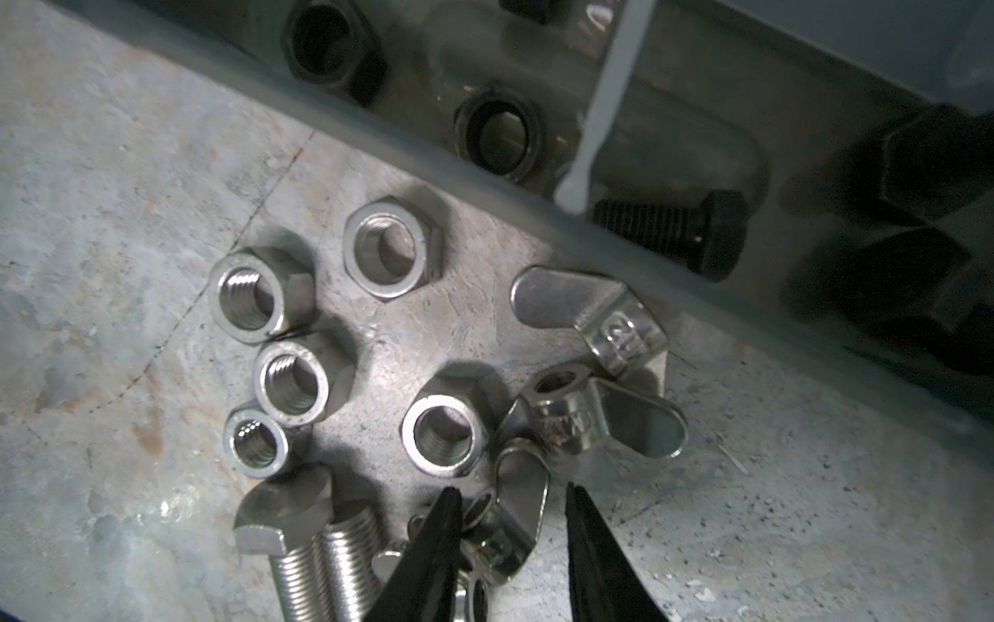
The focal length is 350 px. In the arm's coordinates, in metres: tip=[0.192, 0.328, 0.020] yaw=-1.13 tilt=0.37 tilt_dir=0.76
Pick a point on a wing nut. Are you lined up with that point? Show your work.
Wing nut: pixel (516, 517)
Spot straight below the gripper: (506, 506)
Gap right in the picture ≈ 0.003 m
Gap up in the picture ≈ -0.003 m
Picture right, in the arm's axes = (cos(yaw), sin(yaw)) = (cos(-1.13), sin(-1.13)) = (0.427, -0.904)
Picture up, in the arm's axes = (-sin(yaw), cos(yaw)) = (0.904, 0.427)
Move = gap right · picture right + gap up · picture up = 0.003 · (0.427, -0.904) + (-0.003) · (0.904, 0.427) = (-0.001, -0.004) m
Target = tip + move = (0.192, 0.328) + (-0.001, -0.004) = (0.191, 0.324) m
Distance to move = √((-0.001)² + (-0.004)²) = 0.004 m
Lined up (within 0.02 m)? 0.004 < 0.02, so yes
